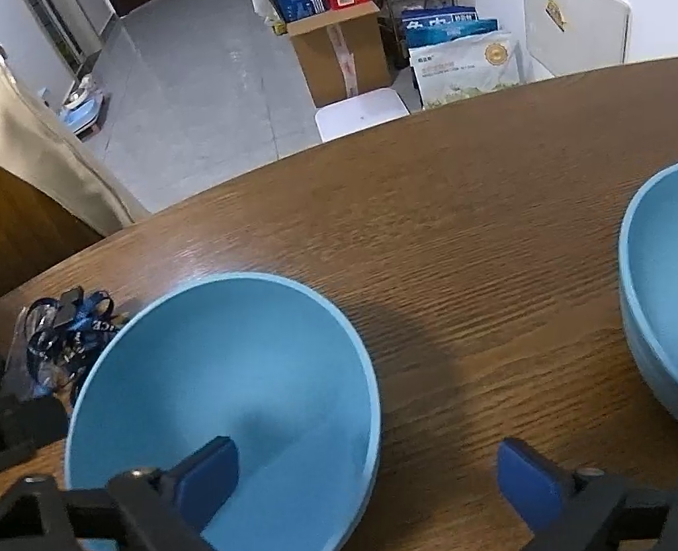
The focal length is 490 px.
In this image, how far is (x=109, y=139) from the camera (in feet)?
7.21

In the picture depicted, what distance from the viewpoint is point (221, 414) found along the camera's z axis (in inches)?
9.26

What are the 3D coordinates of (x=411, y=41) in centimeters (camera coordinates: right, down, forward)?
(21.4, -73.6, 140.1)

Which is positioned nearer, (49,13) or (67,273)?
(67,273)

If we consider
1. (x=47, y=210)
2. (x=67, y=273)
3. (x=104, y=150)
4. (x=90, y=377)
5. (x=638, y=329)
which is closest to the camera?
(x=638, y=329)

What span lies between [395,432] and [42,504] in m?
0.19

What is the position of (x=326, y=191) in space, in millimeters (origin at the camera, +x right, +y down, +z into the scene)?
(-9, -60, 347)

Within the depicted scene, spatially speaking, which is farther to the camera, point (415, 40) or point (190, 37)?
point (190, 37)

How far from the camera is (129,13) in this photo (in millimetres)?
3768

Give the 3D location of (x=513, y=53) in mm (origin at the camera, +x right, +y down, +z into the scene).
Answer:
(491, -659, 1261)

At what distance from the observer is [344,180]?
0.35 meters

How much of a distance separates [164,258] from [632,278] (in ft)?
1.01

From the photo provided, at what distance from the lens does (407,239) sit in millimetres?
301

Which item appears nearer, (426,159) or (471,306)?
(471,306)

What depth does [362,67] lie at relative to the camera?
5.446 ft

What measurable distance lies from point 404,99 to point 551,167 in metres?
1.47

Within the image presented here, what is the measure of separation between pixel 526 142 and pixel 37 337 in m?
0.39

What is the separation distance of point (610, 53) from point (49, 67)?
3.00 meters

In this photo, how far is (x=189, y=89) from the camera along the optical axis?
224.2cm

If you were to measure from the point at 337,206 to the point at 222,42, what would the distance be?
2.62m

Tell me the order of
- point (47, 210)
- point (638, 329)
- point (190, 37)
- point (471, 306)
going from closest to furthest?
point (638, 329), point (471, 306), point (47, 210), point (190, 37)

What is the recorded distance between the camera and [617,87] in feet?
1.13

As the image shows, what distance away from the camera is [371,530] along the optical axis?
20.6 centimetres
